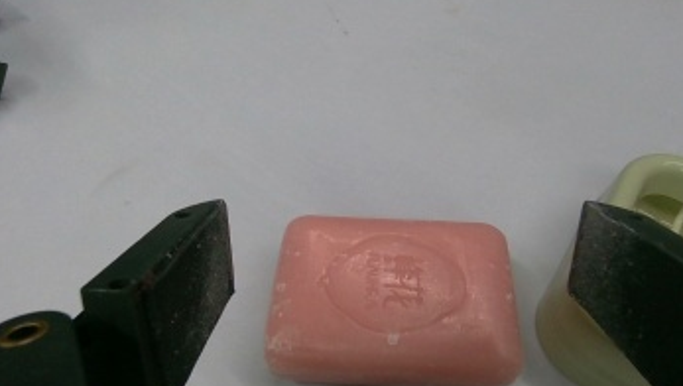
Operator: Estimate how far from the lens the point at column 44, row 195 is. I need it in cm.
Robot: 19.9 cm.
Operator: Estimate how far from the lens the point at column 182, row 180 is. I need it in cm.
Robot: 20.0 cm.
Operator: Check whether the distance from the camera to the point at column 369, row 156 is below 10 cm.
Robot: Nope.
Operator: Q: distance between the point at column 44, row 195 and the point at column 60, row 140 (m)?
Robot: 0.035 m.
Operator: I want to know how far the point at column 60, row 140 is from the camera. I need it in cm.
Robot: 22.0 cm.
